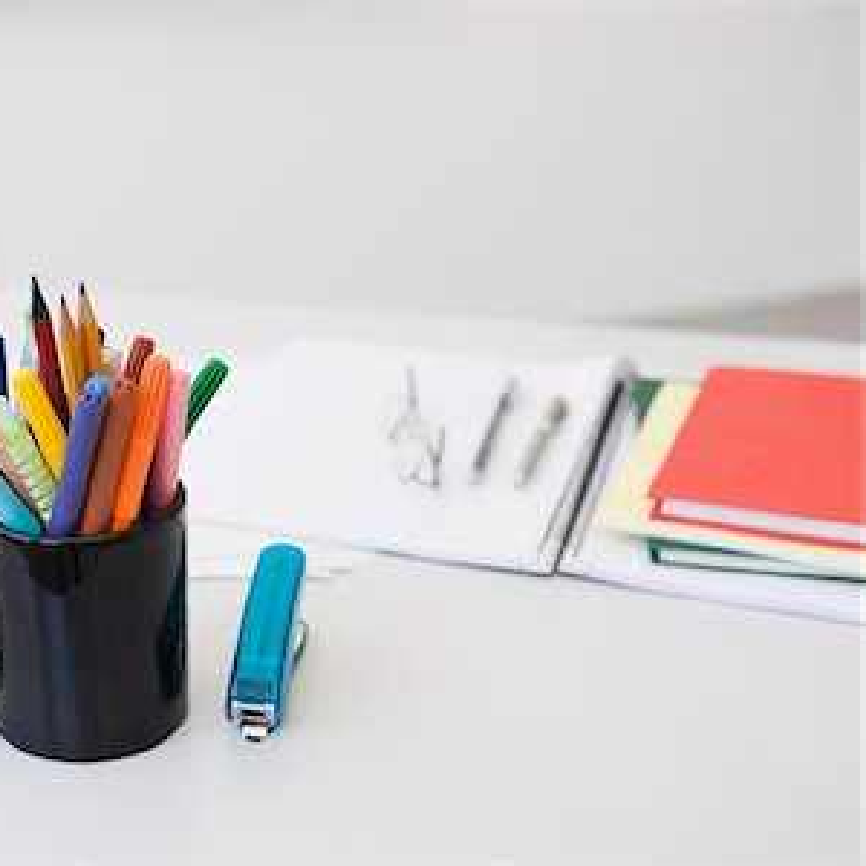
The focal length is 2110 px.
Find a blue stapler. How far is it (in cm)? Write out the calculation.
Pixel: (267, 642)
Edge pixels: (252, 740), (287, 547)
Size in pixels = sqrt((287 - 252)^2 + (740 - 547)^2) = 196 px
True size: about 7.7 cm
Distance = focal length * true size / size in pixels = 2110 * 7.7 / 196 = 82.9 cm
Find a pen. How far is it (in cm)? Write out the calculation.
Pixel: (140, 443)
Edge pixels: (119, 529), (160, 356)
Size in pixels = sqrt((160 - 119)^2 + (529 - 356)^2) = 178 px
True size: about 6.4 cm
Distance = focal length * true size / size in pixels = 2110 * 6.4 / 178 = 75.9 cm
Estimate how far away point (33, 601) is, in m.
0.78
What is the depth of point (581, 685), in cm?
85.1
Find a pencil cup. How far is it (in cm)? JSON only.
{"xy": [64, 636], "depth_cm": 77.9}
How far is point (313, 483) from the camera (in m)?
1.00
